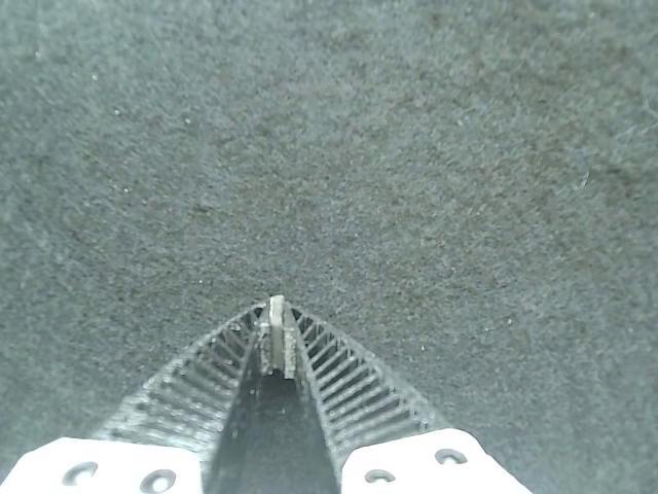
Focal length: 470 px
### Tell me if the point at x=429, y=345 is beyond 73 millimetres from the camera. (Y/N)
Y

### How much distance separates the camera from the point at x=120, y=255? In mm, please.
146 millimetres

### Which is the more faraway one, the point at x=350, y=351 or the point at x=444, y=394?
the point at x=444, y=394

